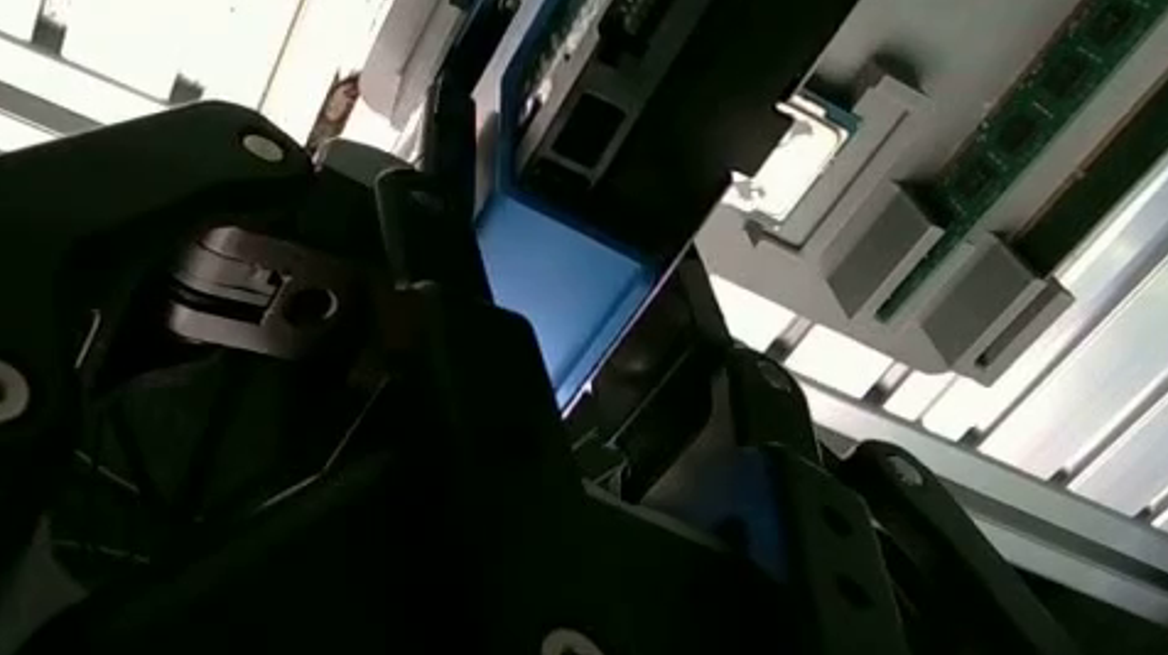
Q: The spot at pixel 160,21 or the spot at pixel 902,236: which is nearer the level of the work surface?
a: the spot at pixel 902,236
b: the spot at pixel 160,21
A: b
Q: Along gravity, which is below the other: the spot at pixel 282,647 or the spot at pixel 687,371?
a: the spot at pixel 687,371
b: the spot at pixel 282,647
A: a
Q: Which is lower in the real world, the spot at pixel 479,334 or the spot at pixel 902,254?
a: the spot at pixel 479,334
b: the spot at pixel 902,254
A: b
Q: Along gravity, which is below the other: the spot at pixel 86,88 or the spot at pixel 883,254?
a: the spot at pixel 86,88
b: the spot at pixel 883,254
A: a
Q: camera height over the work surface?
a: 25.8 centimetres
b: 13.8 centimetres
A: a
